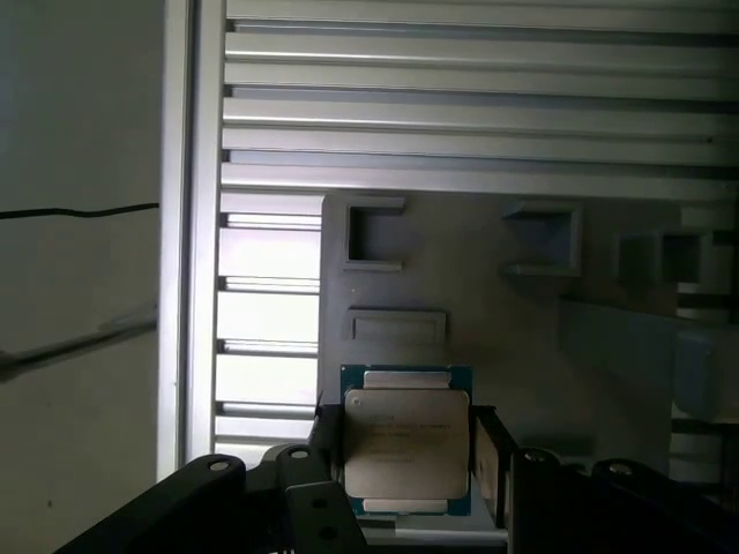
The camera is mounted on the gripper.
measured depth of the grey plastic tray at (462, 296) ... 27.6 centimetres.
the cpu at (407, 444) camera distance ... 15.3 centimetres.
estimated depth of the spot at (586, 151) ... 27.8 centimetres.
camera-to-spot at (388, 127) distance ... 28.0 centimetres.
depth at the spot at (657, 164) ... 27.7 centimetres.
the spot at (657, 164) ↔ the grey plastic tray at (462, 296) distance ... 14.5 centimetres.
